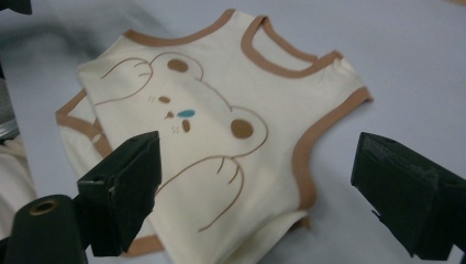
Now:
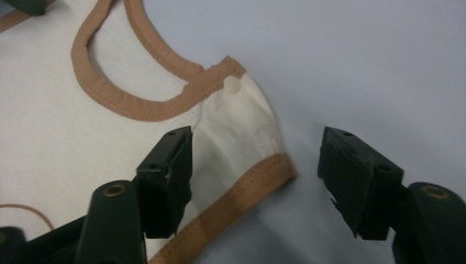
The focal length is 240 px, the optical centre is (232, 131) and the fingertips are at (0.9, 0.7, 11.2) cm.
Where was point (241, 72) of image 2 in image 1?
[341, 57]
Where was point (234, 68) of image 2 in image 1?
[339, 55]
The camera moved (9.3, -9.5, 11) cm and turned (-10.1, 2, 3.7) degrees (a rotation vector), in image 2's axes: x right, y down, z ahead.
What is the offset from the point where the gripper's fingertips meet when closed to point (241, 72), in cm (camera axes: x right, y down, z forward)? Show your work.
In image 1: (341, 57)
Lens distortion: small
Corrected for the turn = (341, 57) rotated by (10.1, -2, -3.7) degrees = (332, 2)
Disparity in x = 332 - 241 = 91 px
Pixels from centre = 332 - 232 = 100 px
Depth = (focal length × move right - pixels from centre × move ahead) / disparity = (240 × 9.3 - 100 × 11) / 91 = (2232 - 1100) / 91 = 1132 / 91 = 12.4 cm
Right of the camera = (x - centre x) × depth / focal length = (241 - 232) × 12.4 / 240 = 0.5 cm
Down from the camera = (y - centre y) × depth / focal length = (72 - 131) × 12.4 / 240 = -3.0 cm
Offset = (right, down, depth) - fingertips = (0.5, -3.0, 12.4) - (0.9, 0.7, 11.2) = (-0.4, -3.7, 1.2) cm
Would closing now pinch that exact spot? no
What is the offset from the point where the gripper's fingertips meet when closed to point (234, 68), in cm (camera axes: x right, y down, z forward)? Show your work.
In image 1: (339, 55)
Lens distortion: small
Corrected for the turn = (339, 55) rotated by (10.1, -2, -3.7) degrees = (330, 0)
Disparity in x = 330 - 234 = 96 px
Pixels from centre = 330 - 232 = 98 px
Depth = (focal length × move right - pixels from centre × move ahead) / disparity = (240 × 9.3 - 98 × 11) / 96 = (2232 - 1078) / 96 = 1154 / 96 = 12.0 cm
Right of the camera = (x - centre x) × depth / focal length = (234 - 232) × 12.0 / 240 = 0.1 cm
Down from the camera = (y - centre y) × depth / focal length = (68 - 131) × 12.0 / 240 = -3.1 cm
Offset = (right, down, depth) - fingertips = (0.1, -3.1, 12.0) - (0.9, 0.7, 11.2) = (-0.8, -3.8, 0.8) cm
Would closing now pinch that exact spot? no
